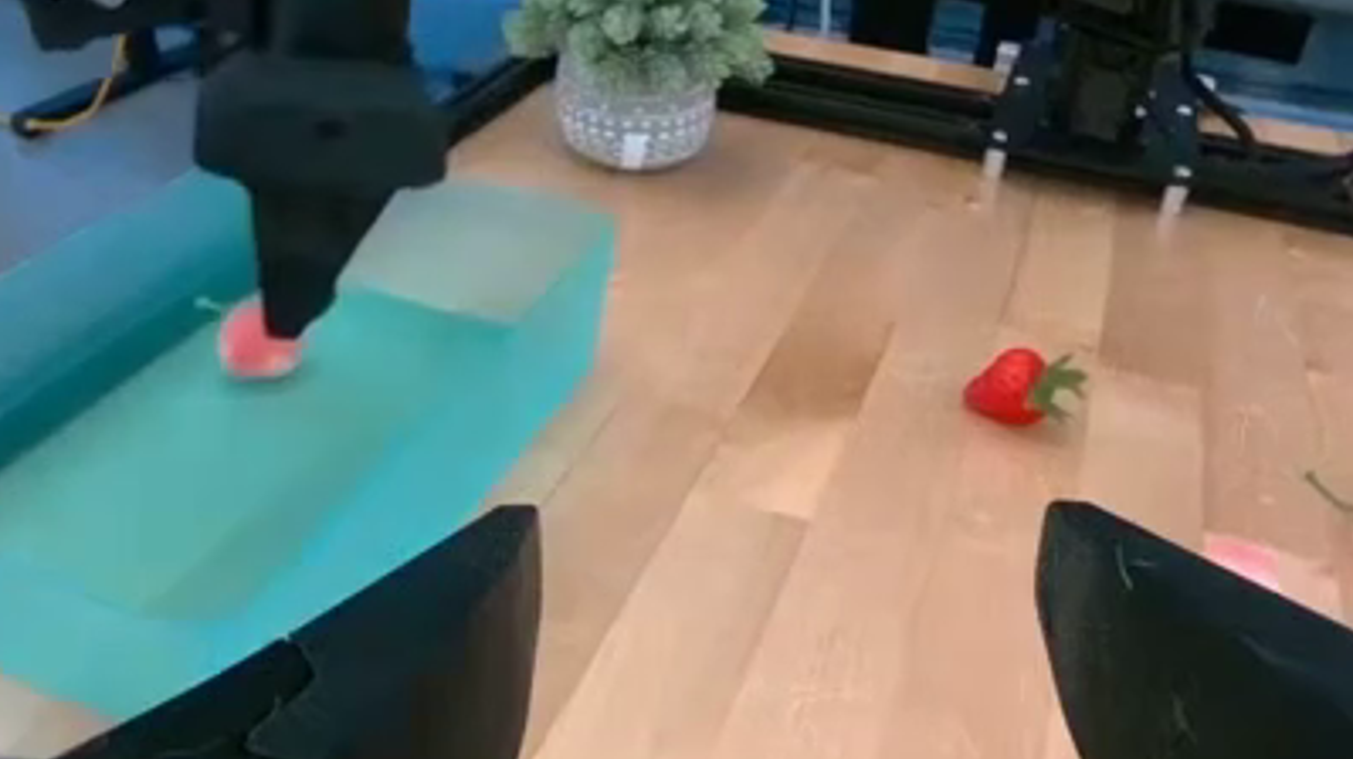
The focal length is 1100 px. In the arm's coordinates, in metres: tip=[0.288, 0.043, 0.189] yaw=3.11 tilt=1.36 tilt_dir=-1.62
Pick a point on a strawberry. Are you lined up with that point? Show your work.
Strawberry: pixel (1008, 394)
Where the gripper would land if it went straight down: below the image
Error right in the image ~ 0.138 m
Error up in the image ~ 0.304 m
Image right, in the arm's axes = (cos(yaw), sin(yaw)) = (cos(3.11), sin(3.11)) = (-1.000, 0.032)
Image up, in the arm's axes = (-sin(yaw), cos(yaw)) = (-0.032, -1.000)
Move = error right * image right + error up * image up = 0.138 * (-1.000, 0.032) + 0.304 * (-0.032, -1.000) = (-0.148, -0.300) m
New position = tip + move = (0.288, 0.043) + (-0.148, -0.300) = (0.140, -0.257) m
Length of the move = sqrt((-0.148)**2 + (-0.300)**2) = 0.335 m
Lined up (within 0.02 m)? 0.335 >= 0.02, so no
